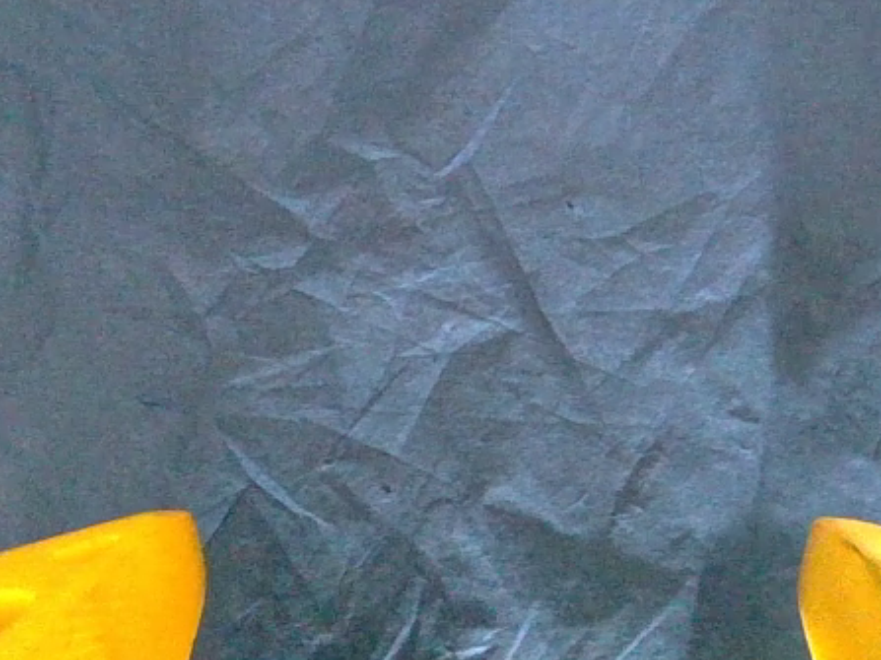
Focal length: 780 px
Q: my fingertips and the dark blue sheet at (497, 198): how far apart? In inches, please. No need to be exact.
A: approximately 2 inches
